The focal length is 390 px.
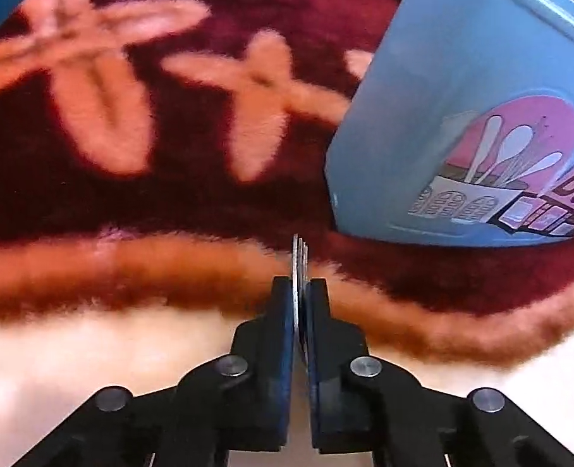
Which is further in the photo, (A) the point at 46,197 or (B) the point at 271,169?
(B) the point at 271,169

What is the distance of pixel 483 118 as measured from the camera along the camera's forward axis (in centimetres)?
10.2

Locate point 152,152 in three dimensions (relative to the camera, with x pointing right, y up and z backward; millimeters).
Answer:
(-55, 31, -149)

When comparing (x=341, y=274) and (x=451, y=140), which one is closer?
(x=451, y=140)

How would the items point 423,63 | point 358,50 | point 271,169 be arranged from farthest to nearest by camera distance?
1. point 358,50
2. point 271,169
3. point 423,63

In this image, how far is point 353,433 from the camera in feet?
0.23

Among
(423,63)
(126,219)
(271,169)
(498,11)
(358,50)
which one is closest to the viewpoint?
(498,11)

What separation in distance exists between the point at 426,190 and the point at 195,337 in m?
0.09

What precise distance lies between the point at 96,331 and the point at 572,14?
0.23 meters

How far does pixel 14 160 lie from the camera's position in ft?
0.42

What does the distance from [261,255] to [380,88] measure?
75 millimetres

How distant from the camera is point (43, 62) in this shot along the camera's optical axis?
0.15 metres

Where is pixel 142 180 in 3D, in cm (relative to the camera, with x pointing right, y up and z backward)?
(-5.6, 1.9, -14.2)

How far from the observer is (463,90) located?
0.319 ft

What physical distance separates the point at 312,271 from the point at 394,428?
0.08 meters

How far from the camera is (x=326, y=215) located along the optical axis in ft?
0.52

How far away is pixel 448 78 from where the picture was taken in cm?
9.8

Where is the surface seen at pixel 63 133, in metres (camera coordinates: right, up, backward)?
(-0.094, 0.039, -0.141)

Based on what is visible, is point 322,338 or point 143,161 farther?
point 143,161

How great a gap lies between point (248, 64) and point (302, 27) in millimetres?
64

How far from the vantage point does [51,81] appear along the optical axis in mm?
150

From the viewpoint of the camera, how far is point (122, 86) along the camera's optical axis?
0.16 meters

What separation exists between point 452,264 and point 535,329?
54 mm
